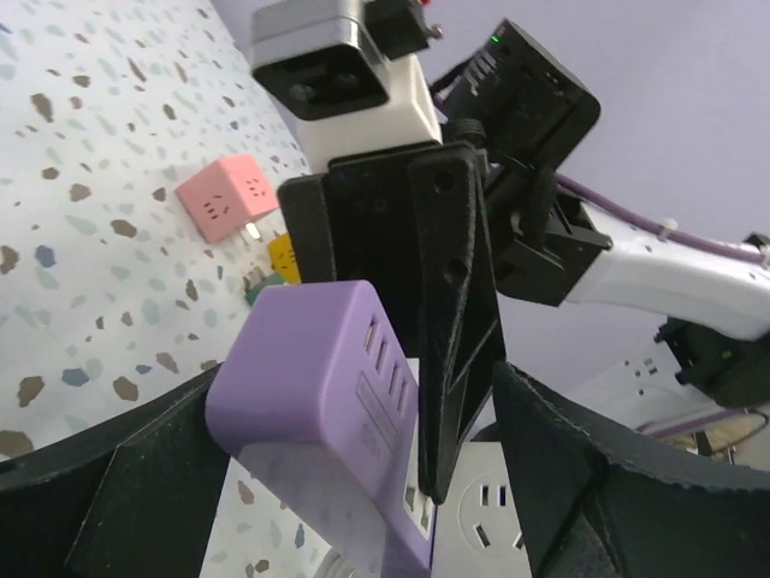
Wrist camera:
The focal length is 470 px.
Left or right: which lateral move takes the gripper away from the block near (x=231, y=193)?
Right.
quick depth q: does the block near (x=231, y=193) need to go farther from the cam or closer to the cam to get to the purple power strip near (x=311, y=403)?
Closer.
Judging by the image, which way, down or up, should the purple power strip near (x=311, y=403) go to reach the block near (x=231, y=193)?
Up.
